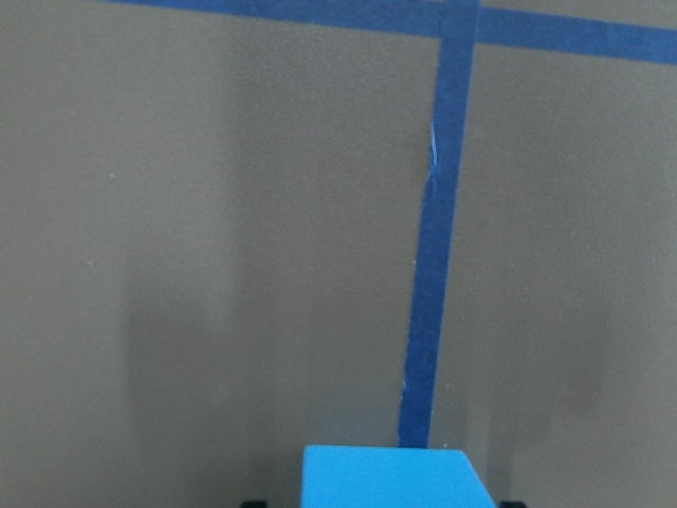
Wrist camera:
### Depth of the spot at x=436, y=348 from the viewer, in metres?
0.153 m

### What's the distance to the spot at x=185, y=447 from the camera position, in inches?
6.0 in

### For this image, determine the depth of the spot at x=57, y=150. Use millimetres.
142 mm

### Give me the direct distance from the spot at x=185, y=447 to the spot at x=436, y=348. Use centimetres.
8.4 cm

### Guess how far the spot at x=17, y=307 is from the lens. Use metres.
0.146 m

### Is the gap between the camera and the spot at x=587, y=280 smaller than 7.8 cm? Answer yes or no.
no

